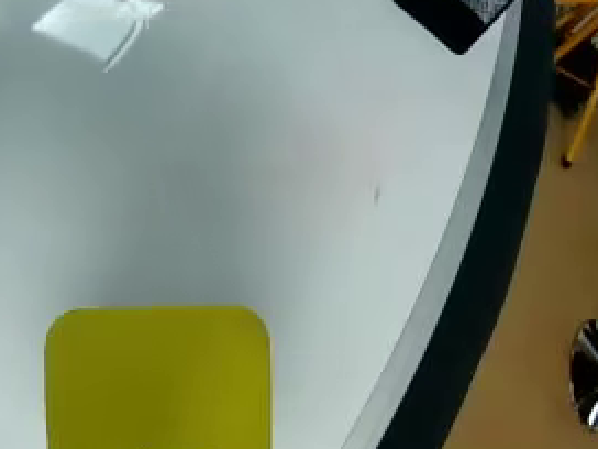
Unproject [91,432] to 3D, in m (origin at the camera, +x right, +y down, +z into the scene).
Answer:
(-0.038, 0.038, 0.074)

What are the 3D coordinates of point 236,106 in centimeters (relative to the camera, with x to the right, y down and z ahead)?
(-3.2, -6.8, 26.0)

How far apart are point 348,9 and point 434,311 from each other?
0.220m

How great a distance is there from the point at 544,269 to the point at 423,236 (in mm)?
123

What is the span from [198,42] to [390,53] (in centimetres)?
13.5

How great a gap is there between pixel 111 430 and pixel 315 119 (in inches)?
8.99

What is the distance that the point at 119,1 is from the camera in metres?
0.268

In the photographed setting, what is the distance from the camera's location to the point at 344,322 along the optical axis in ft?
0.778

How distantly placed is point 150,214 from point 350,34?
198mm

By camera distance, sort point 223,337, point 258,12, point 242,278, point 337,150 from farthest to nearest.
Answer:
1. point 258,12
2. point 337,150
3. point 242,278
4. point 223,337

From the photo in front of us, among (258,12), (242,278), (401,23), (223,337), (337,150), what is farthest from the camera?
(401,23)

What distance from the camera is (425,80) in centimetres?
32.3

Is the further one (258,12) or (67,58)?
(258,12)

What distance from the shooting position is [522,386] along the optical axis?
0.279m

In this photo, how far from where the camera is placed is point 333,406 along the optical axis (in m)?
0.221

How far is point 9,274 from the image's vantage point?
0.189 meters

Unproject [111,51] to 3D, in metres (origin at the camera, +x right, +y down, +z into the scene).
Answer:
(-0.102, -0.109, 0.251)

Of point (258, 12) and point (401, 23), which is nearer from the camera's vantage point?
point (258, 12)

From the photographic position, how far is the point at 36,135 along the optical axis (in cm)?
21.8

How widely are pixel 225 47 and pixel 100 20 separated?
0.080 m

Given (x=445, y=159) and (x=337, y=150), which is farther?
(x=445, y=159)

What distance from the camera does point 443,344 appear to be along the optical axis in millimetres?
258

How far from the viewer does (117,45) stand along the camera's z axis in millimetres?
254
